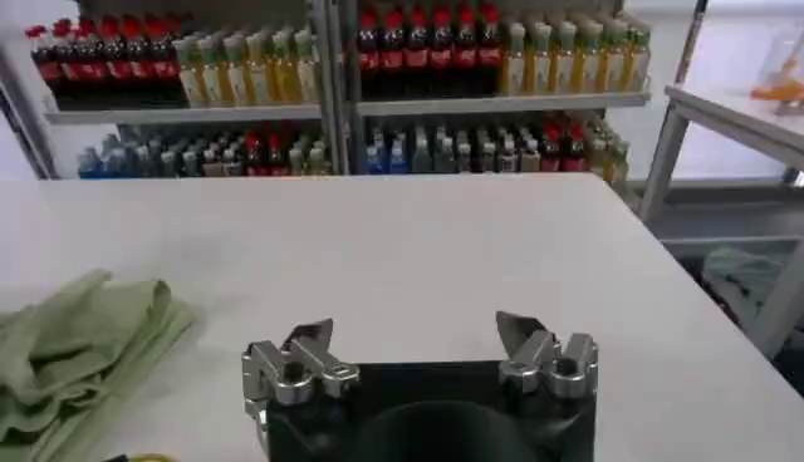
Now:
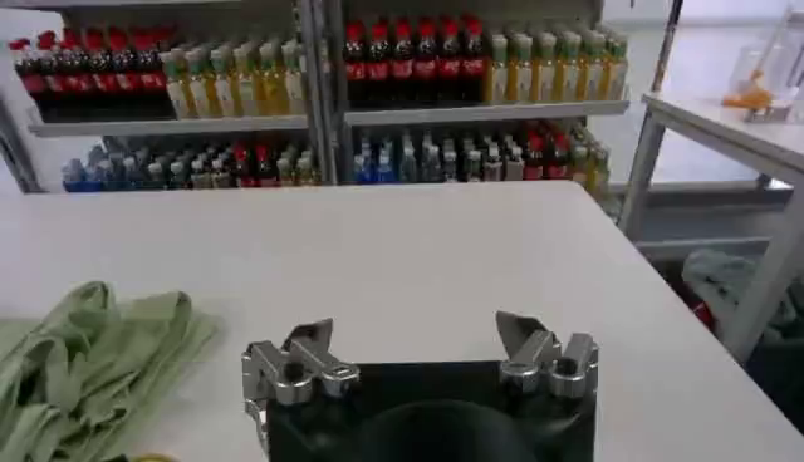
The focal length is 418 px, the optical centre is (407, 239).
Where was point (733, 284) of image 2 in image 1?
[755, 284]
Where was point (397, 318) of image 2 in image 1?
[406, 310]
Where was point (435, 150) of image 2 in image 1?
[449, 141]
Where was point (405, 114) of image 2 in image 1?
[418, 105]
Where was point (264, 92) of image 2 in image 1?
[276, 81]
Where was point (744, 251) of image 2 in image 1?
[769, 250]
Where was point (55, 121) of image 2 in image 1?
[71, 109]
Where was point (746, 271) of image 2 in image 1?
[772, 271]
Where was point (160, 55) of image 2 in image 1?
[173, 43]
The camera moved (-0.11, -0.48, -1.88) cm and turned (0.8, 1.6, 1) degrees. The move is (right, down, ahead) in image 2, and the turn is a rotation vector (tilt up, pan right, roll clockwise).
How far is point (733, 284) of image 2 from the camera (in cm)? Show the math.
Same point in image 1: (755, 284)
Lens distortion: small
Without the rotation = (755, 284) rotated by (-0.8, -1.6, -1) degrees = (737, 283)
Disparity in x = 737 − 733 = 4 px, too small to triangulate
Estimated depth ≈ 115.0 cm
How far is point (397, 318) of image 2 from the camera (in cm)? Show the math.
Same point in image 1: (406, 310)
Lens distortion: small
Without the rotation = (406, 310) rotated by (-0.8, -1.6, -1) degrees = (396, 316)
Disparity in y = 316 − 318 = -2 px, too small to triangulate
Estimated depth ≈ 39.4 cm
